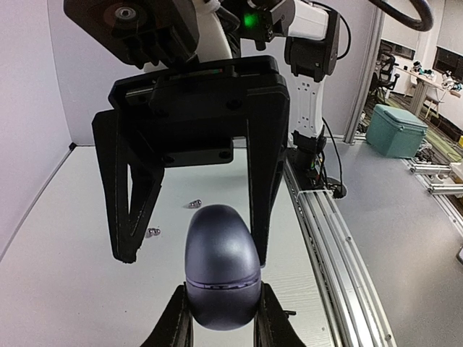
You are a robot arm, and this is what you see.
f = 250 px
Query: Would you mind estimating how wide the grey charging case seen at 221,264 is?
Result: 2.6 cm
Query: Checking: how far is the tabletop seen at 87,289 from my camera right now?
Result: 38.1 cm
